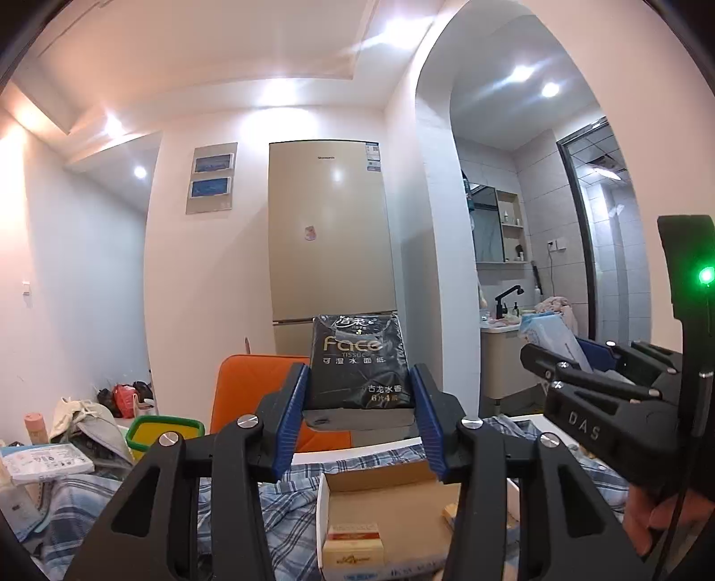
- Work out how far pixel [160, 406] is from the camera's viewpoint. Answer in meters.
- 1.362 meters
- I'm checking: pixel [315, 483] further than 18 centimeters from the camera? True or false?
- true
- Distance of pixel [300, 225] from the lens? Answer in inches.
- 42.7 inches
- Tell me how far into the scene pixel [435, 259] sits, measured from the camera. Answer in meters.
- 1.314 meters
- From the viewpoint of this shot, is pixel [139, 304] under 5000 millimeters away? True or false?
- true
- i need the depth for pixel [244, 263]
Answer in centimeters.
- 151.1 centimeters
